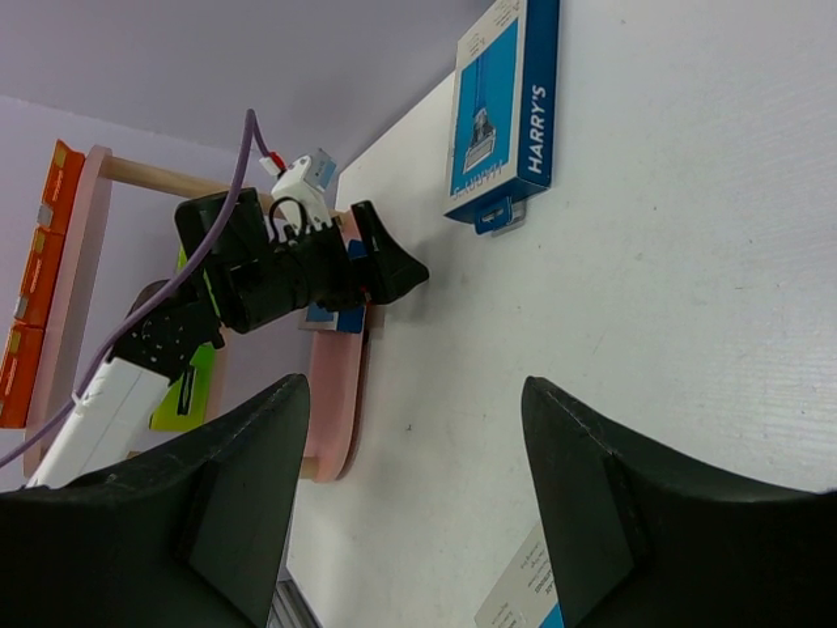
- the blue cardboard razor pack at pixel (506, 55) distance from viewpoint: 17.0 in
- lateral correction for the blue cardboard razor pack: right
